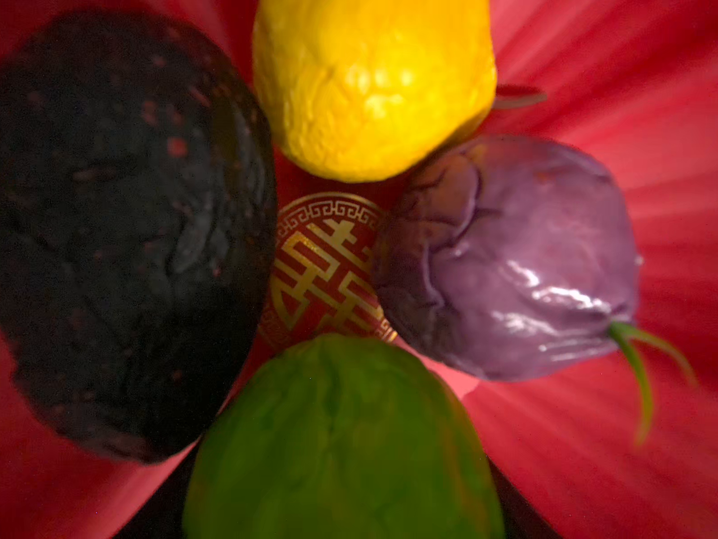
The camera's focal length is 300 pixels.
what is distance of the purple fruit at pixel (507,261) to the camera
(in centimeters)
Somewhere near 6.2 cm.
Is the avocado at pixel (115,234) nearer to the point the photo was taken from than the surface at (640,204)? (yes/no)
yes
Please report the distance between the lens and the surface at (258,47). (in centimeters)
Maybe 5.9 cm.
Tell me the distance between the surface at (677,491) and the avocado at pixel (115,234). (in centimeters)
It comes to 15.9 cm.
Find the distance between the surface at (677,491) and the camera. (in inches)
Estimated at 3.9 in.
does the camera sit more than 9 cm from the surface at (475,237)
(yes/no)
no
